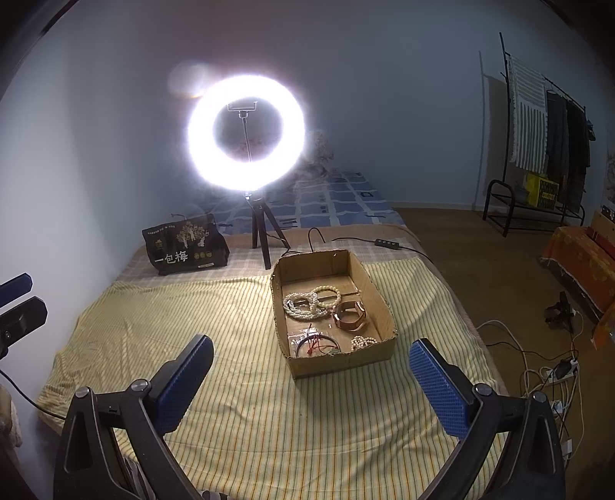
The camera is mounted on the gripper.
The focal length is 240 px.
> camera to pixel (378, 117) distance pls
Report lengths in millimetres. Just the number.
1456
> What is the depth value of pixel (378, 426) in millimetres? Just the number.
253
> At what distance from the camera does pixel (227, 212) appear in millimetres? Just the number.
1049
> Depth to pixel (148, 309), please. Report lengths in millimetres. Just the number.
479
